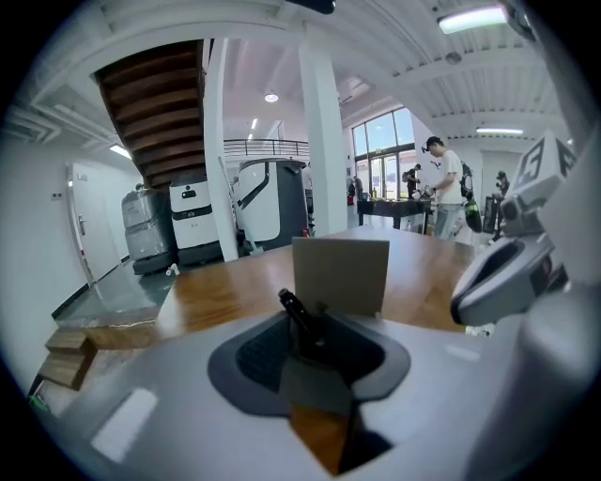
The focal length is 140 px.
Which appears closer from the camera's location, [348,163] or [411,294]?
[411,294]

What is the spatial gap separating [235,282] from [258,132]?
749.9cm

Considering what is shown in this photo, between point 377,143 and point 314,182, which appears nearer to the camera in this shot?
point 314,182

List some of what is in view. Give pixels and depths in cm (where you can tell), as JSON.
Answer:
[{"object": "slim black marker", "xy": [294, 313]}, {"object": "pen holder", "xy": [340, 275], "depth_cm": 11.7}]

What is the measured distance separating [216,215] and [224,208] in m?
0.085

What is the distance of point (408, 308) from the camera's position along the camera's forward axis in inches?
8.34

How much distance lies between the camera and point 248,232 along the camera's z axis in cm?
139.9

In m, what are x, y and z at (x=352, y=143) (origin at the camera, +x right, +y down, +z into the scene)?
(2.647, -5.200, 6.495)

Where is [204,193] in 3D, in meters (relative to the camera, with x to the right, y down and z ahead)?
(-1.135, -0.534, 1.397)

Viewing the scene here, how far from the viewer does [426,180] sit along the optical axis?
13.137ft

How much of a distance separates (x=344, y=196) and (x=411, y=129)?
6405 millimetres

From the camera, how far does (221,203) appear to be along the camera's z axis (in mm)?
947

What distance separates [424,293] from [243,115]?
7528mm

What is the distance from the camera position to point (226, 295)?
302 mm

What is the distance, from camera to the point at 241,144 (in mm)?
5245

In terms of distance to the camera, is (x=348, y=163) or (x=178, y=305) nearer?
(x=178, y=305)

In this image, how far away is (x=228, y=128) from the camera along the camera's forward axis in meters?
4.771

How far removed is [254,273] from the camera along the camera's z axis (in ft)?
1.299
